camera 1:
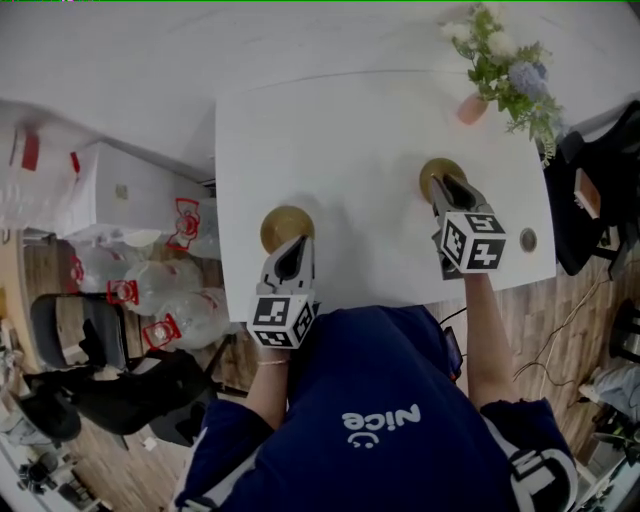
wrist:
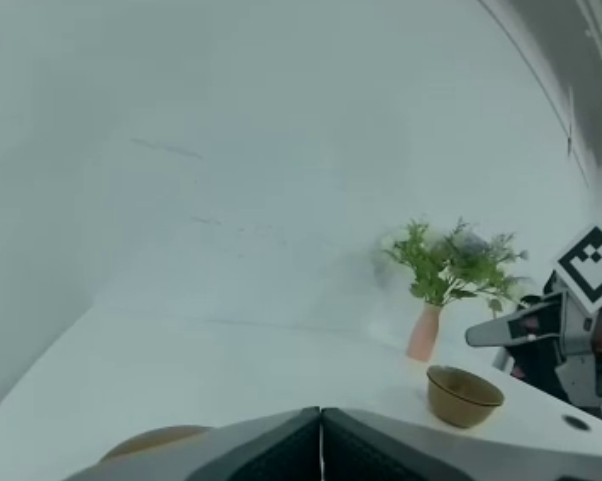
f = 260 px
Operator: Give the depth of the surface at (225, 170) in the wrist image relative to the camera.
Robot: 48.2 centimeters or so.
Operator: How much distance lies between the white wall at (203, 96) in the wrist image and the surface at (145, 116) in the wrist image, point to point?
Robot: ~11.2 centimeters
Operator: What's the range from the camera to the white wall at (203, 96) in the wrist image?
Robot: Somewhere near 45.5 centimeters.
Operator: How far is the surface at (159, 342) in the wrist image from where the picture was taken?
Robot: Depth: 34.5 centimeters.
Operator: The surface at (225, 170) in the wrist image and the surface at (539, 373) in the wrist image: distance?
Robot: Roughly 56.5 centimeters.
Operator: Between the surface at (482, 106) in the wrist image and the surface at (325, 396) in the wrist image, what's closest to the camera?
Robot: The nearer one is the surface at (325, 396) in the wrist image.
